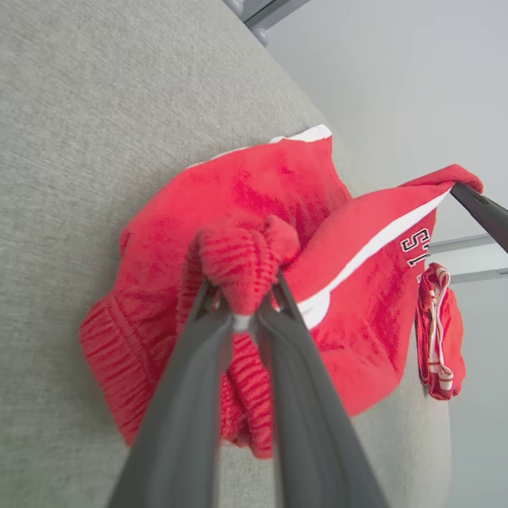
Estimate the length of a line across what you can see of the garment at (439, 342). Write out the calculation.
Real size ≈ 18.0 cm
Edge pixels: (436, 263), (442, 400)
Size in the image = √((442 − 436)² + (400 − 263)²) = 137 px
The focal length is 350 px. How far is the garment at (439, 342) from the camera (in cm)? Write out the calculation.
Depth = focal length × real size ÷ size in the image = 350 × 18.0 ÷ 137 = 46.0 cm
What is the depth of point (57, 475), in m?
0.116
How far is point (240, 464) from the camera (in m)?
0.177
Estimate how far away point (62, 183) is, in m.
0.134
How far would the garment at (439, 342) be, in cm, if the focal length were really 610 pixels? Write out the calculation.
Depth = focal length × real size ÷ size in the image = 610 × 18.0 ÷ 137 = 80.1 cm
